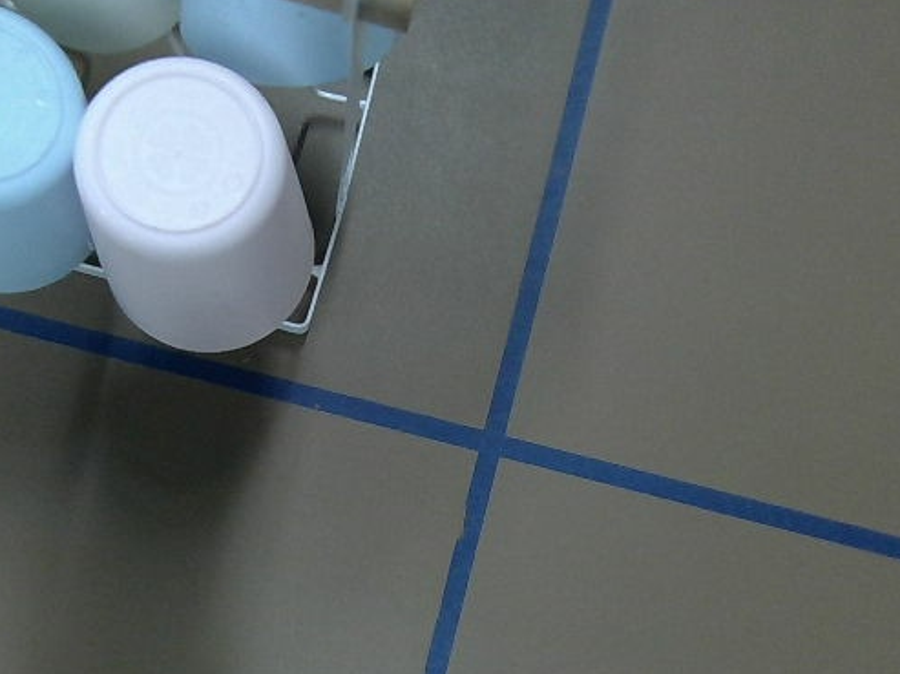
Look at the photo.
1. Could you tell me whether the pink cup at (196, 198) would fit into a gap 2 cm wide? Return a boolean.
False
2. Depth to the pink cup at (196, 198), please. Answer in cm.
22.6 cm.
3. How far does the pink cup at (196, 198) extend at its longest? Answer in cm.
9.7 cm.
